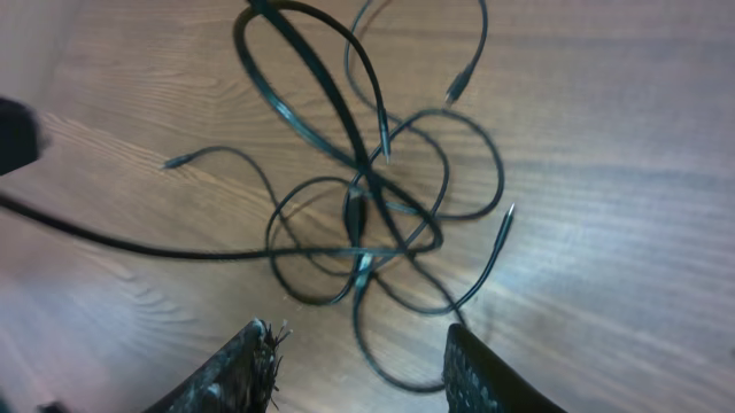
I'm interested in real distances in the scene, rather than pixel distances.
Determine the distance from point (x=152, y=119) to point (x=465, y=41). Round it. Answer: 46 centimeters
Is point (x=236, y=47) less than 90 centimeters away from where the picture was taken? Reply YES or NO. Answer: YES
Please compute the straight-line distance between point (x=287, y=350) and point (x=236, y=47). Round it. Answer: 38 centimeters
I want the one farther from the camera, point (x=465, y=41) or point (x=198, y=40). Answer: Point (x=198, y=40)
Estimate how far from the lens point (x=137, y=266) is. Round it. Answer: 49 centimeters
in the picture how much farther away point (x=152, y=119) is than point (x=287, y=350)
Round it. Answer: 18 centimeters
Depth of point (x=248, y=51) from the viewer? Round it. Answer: 48 centimeters
